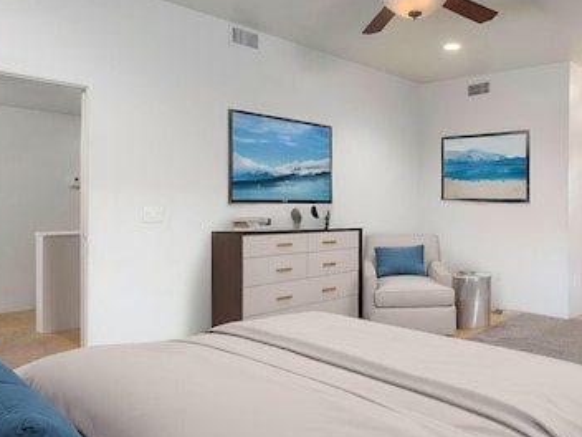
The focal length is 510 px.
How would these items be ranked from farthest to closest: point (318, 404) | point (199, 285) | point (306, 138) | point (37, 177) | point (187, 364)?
1. point (37, 177)
2. point (306, 138)
3. point (199, 285)
4. point (187, 364)
5. point (318, 404)

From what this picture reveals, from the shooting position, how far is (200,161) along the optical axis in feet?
13.7

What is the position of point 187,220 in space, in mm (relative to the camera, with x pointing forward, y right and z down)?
(4091, -803, 19)

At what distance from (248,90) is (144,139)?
1.09 meters

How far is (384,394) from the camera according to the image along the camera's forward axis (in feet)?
4.69

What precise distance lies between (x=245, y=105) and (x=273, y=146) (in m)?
0.45

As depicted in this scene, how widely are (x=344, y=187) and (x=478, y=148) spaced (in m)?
1.71

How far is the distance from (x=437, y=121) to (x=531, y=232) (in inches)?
68.9

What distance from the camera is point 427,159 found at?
20.7ft

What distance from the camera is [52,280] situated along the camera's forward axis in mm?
5029

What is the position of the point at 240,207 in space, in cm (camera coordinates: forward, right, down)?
(446, -43, -9)

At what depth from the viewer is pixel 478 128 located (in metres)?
5.83

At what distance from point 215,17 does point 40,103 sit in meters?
2.70

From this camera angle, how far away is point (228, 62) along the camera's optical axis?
433 cm

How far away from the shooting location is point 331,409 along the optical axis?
1240 millimetres

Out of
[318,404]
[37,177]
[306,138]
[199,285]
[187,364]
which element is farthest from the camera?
[37,177]

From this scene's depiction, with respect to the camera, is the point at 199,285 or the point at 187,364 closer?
the point at 187,364

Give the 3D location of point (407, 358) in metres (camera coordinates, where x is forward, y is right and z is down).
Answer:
(1.74, 0.40, 0.48)

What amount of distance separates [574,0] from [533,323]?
2.97m

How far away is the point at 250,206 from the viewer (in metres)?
4.55

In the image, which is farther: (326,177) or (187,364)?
(326,177)

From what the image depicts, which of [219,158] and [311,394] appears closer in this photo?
[311,394]

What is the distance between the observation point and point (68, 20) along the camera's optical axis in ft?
11.4
